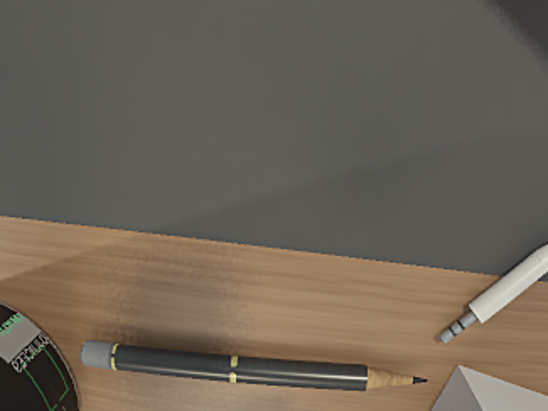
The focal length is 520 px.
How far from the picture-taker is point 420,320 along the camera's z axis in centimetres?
16.1

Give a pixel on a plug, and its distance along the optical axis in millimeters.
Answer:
(508, 288), 150 millimeters

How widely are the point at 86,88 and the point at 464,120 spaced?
11.6 cm

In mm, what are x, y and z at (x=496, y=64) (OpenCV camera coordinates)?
(67, -44, 144)

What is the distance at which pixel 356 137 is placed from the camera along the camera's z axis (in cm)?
15.1

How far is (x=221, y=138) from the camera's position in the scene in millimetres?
154

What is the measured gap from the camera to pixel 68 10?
0.148 meters

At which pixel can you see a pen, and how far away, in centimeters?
[240, 368], 15.9 centimeters

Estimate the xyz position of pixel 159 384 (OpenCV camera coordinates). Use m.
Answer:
(-0.041, 0.062, 0.171)

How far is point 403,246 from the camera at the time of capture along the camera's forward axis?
6.18 inches

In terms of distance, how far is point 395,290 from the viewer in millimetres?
160

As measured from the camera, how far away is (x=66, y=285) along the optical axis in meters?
0.166

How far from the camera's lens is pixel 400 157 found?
152 mm
